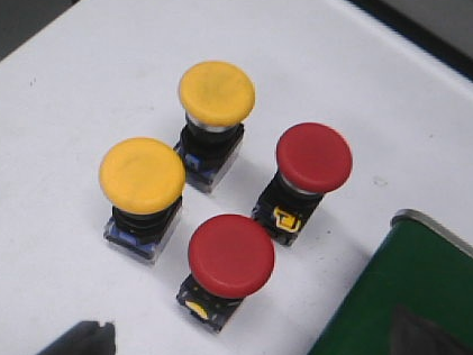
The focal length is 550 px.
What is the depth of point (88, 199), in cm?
31.5
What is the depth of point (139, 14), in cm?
37.2
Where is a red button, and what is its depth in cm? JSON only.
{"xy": [232, 253], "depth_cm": 23.8}
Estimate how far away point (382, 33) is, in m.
0.403
